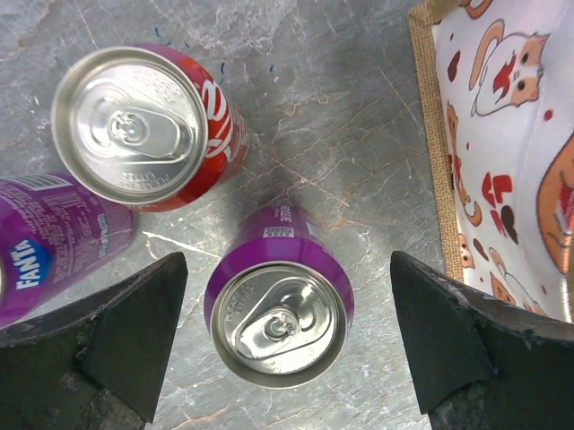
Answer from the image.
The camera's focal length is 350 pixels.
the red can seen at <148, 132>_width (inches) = 2.4
